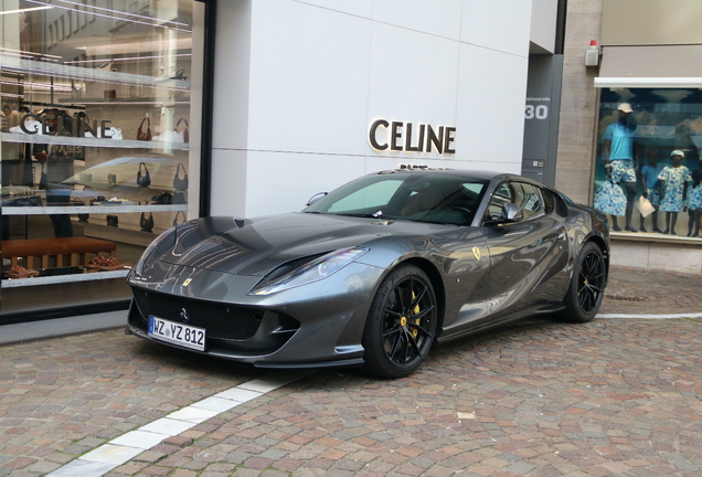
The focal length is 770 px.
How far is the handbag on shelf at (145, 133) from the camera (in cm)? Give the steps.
Edges: (146, 117), (144, 141)
Actual size ~ 23.2 cm
Apparent size = sqrt((146 - 144)**2 + (141 - 117)**2) = 24 px
Distance = focal length * actual size / apparent size = 770 * 23.2 / 24 = 744.3 cm
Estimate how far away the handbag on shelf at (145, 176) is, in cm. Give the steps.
Edges: (143, 162), (143, 187)
Actual size ~ 24.4 cm
Apparent size = 187 - 162 = 25 px
Distance = focal length * actual size / apparent size = 770 * 24.4 / 25 = 751.5 cm
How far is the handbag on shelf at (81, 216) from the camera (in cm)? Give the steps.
Edges: (78, 197), (84, 222)
Actual size ~ 23.2 cm
Apparent size = sqrt((84 - 78)**2 + (222 - 197)**2) = 26 px
Distance = focal length * actual size / apparent size = 770 * 23.2 / 26 = 687.1 cm
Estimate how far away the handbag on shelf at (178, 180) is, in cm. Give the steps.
Edges: (181, 163), (180, 191)
Actual size ~ 28.4 cm
Apparent size = sqrt((181 - 180)**2 + (191 - 163)**2) = 28 px
Distance = focal length * actual size / apparent size = 770 * 28.4 / 28 = 781.0 cm
